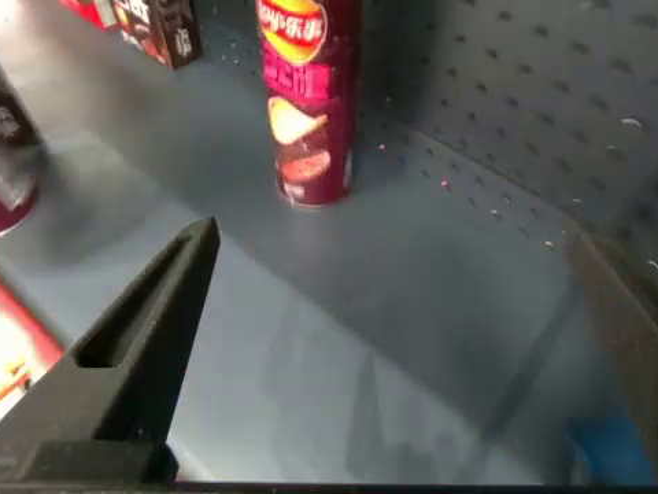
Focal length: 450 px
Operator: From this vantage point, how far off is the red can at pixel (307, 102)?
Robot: 12.2in
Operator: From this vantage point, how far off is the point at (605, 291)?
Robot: 3.8in
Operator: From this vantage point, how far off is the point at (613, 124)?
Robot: 10.7in
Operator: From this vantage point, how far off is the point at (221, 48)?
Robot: 19.0in
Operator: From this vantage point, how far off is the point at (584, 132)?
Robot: 11.4in
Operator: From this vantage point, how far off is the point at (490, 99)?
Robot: 12.6in
